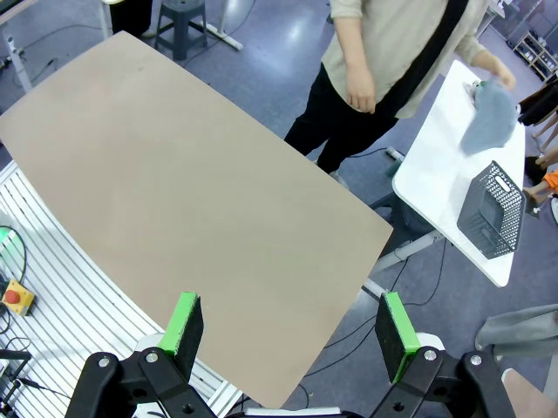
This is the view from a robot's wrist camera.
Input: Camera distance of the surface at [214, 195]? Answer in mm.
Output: About 787 millimetres.
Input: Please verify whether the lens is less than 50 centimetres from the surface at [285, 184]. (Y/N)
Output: N.
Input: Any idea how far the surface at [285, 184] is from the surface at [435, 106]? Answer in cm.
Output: About 84.2 centimetres.
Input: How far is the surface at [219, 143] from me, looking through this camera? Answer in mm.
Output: About 852 millimetres.
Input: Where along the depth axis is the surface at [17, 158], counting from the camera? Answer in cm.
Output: About 67.5 centimetres.
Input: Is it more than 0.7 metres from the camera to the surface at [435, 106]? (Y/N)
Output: Y.
